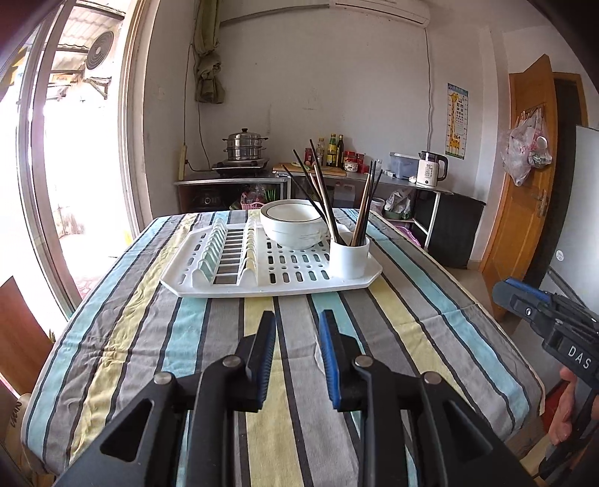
Input: Compare the depth of the striped table at <150, 330> and the white dish rack at <225, 281>. Which is farther?
Output: The white dish rack.
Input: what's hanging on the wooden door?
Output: plastic bags
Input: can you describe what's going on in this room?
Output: it looks like a kitchen or dining area with a table under a striped cloth in the middle, and dishware set out on it. there's a counter with a metal pot, bottles and a kettle along the back wall, a bright glass door on the left and an open wooden door on the right. black grippers reach in from the bottom, and a hand holds a similar device on the right.
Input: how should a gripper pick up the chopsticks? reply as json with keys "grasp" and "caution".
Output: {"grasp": "pinch one or a few near the upper ends and lift straight up", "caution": "don't tip over the container they stand in"}
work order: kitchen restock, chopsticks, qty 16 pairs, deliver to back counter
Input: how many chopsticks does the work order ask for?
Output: 16 pairs
